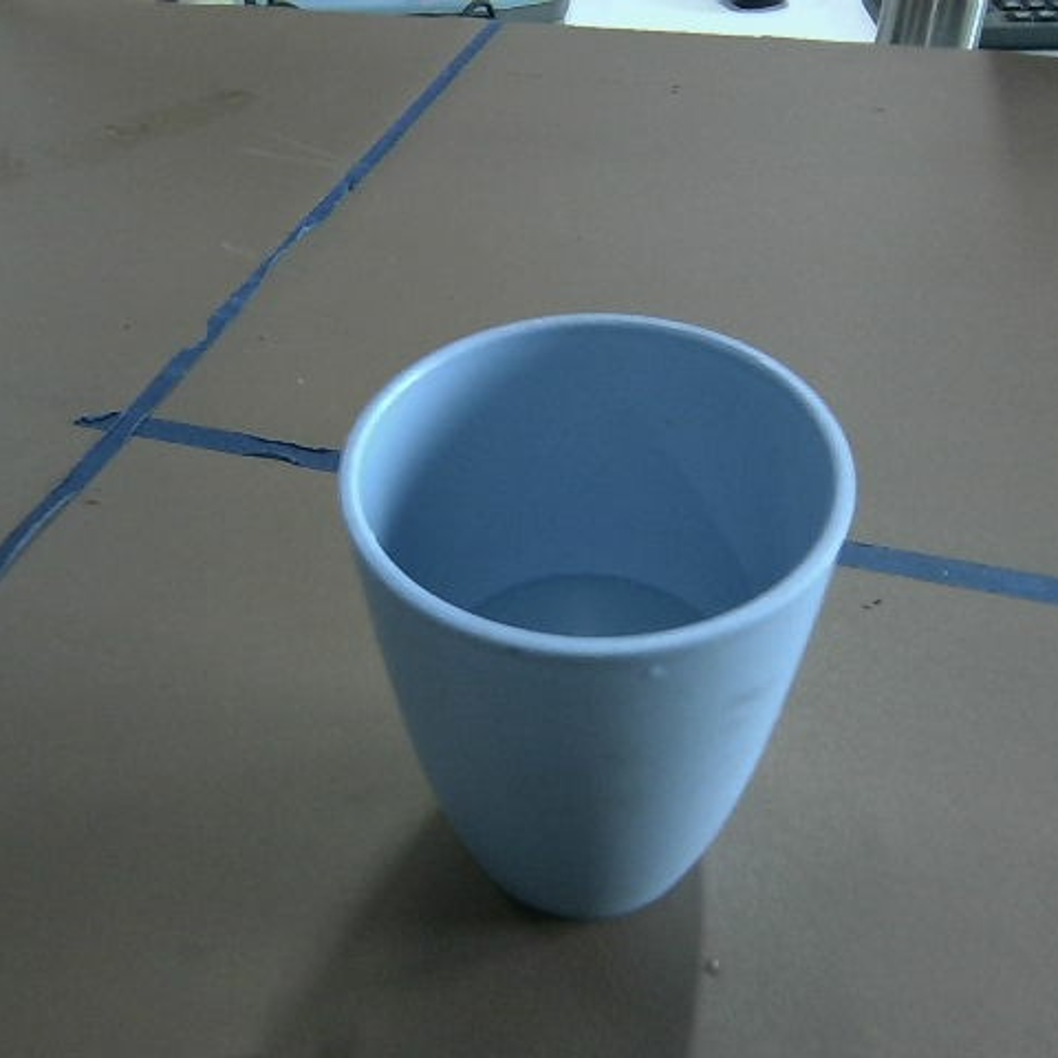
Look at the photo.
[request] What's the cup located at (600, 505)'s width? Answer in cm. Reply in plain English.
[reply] To fit around the cup located at (600, 505), the fingers should spread 7.6cm.
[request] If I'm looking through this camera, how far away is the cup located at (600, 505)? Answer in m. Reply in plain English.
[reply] From the viewpoint of this photo, the cup located at (600, 505) is 0.208m away.
